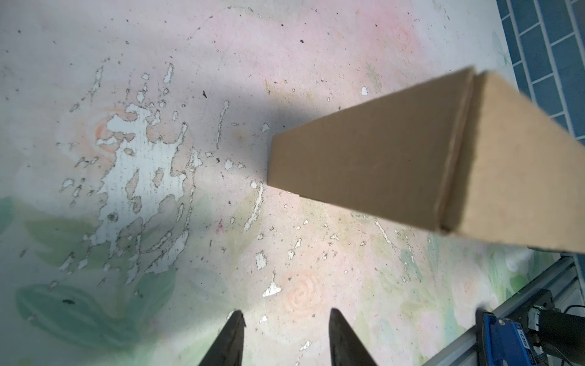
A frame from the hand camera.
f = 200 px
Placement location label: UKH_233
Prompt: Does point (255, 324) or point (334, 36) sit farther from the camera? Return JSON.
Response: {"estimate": "point (334, 36)"}

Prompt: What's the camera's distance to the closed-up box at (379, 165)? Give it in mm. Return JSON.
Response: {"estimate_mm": 74}

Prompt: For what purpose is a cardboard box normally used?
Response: Storing or packaging items

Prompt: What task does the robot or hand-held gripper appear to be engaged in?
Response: It appears to be handling or approaching an item above a worn, floral-patterned surface.

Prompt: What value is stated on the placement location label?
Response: UKH_233

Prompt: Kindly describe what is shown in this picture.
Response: A plain brown cardboard box appears above a worn, pale surface with faded floral patterns and peeling patches, with dark gripper tips at the lower edge, blue tiles at the upper right, and a metal rail and blue device at the lower right.

